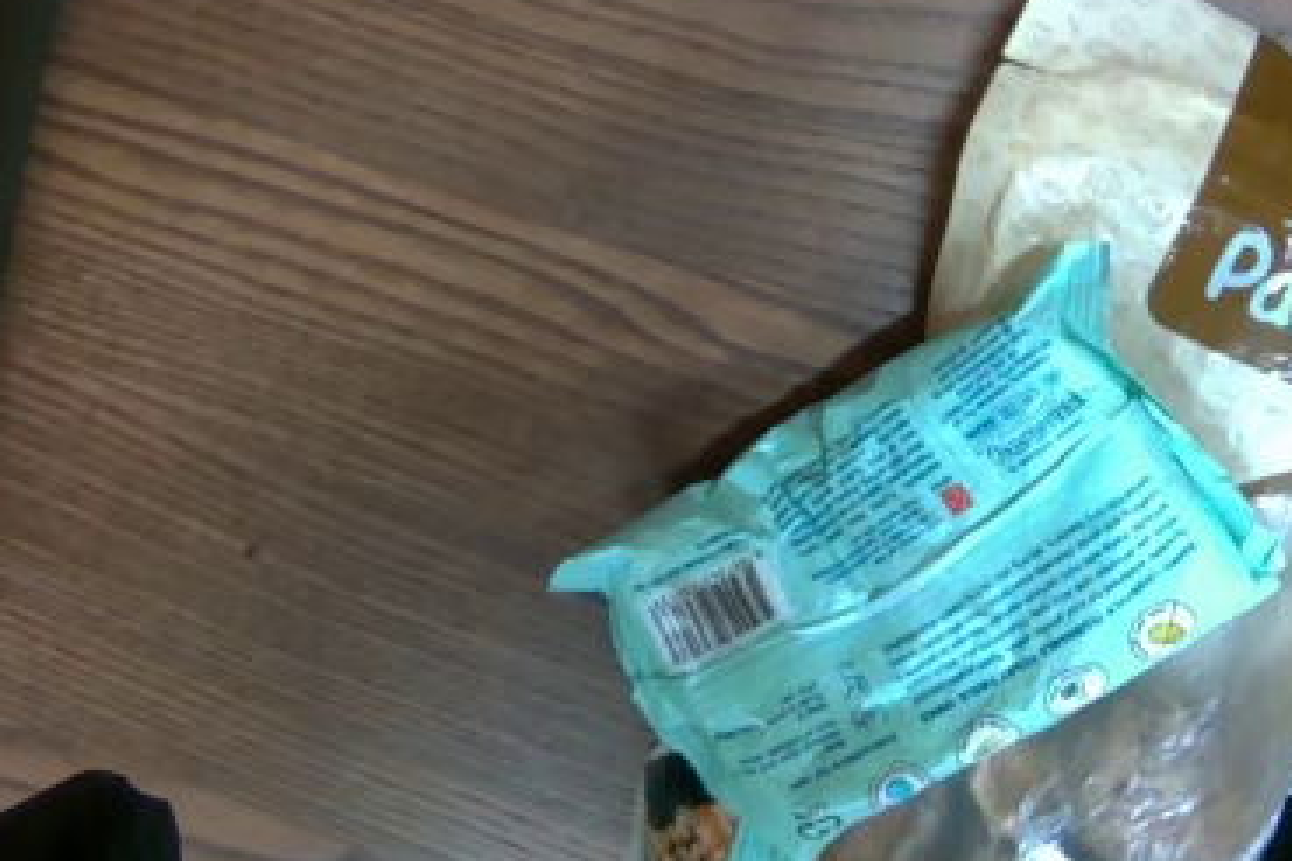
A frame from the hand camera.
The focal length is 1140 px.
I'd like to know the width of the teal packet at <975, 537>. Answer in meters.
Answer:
0.073 meters.
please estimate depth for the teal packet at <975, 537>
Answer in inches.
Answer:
8.4 inches.
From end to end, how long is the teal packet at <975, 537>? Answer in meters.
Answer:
0.114 meters.
